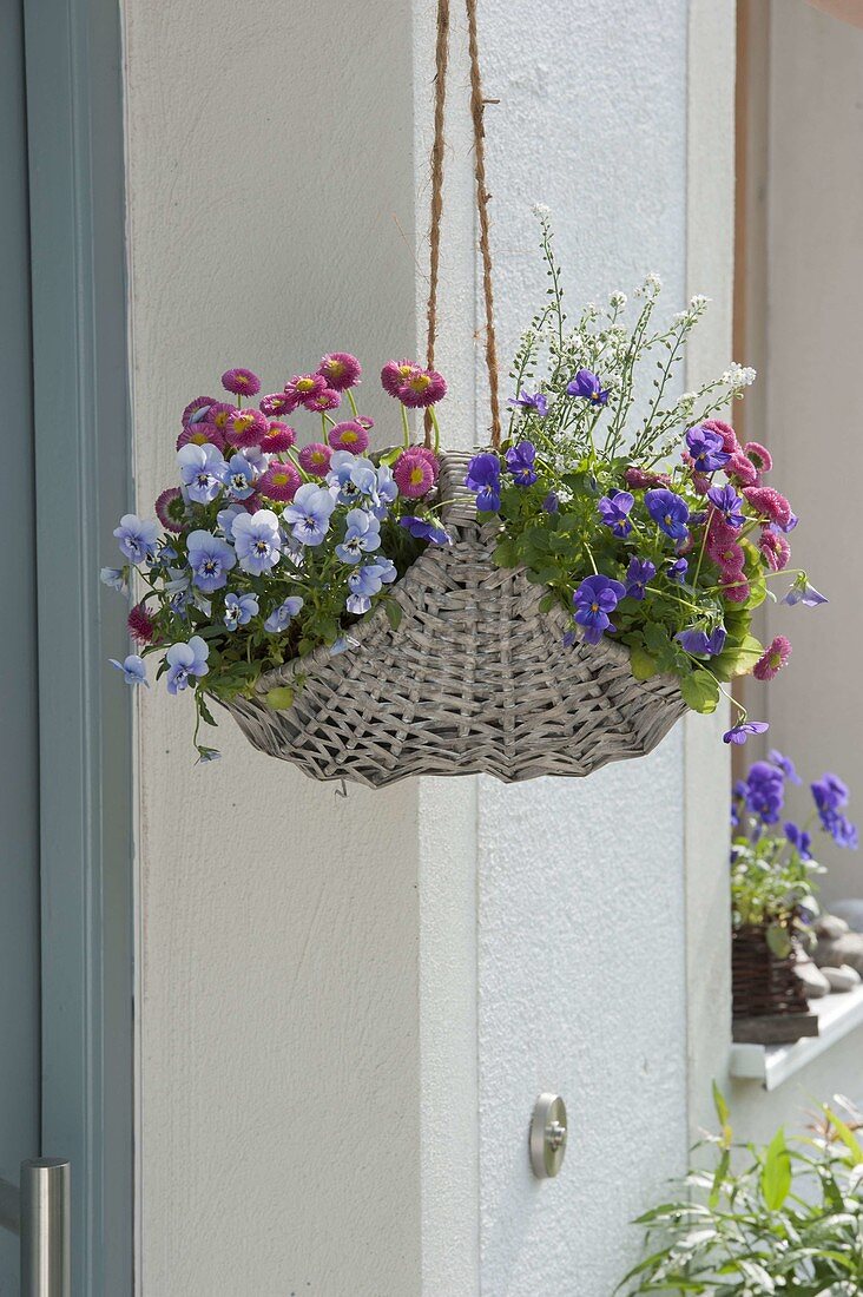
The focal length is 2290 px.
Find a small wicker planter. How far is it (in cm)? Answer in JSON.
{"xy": [461, 678], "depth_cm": 154.0}
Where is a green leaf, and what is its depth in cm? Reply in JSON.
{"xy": [776, 1172], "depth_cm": 237.6}
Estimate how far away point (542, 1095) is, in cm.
208.0
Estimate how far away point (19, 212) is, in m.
1.794
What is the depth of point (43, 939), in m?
1.814
